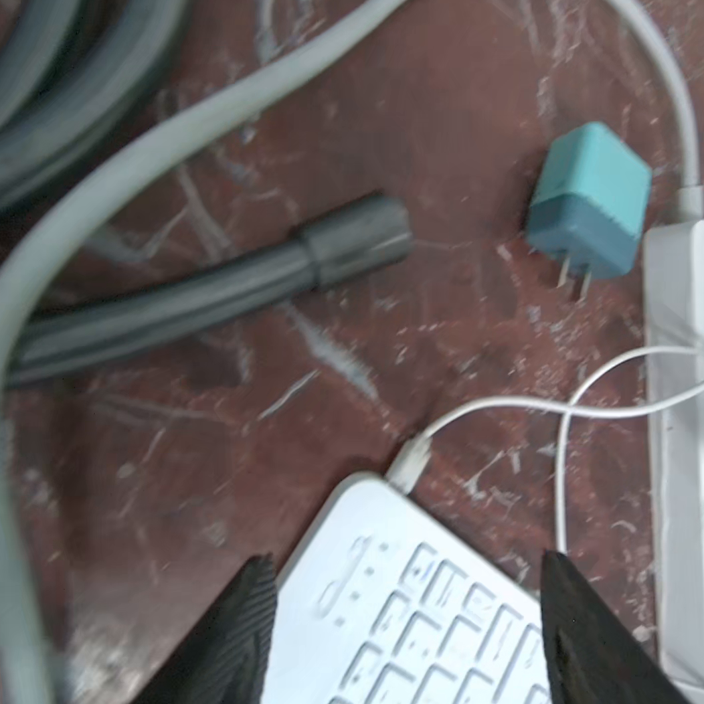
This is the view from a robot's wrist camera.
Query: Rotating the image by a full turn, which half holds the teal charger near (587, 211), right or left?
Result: Right
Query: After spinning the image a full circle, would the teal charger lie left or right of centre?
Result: Right
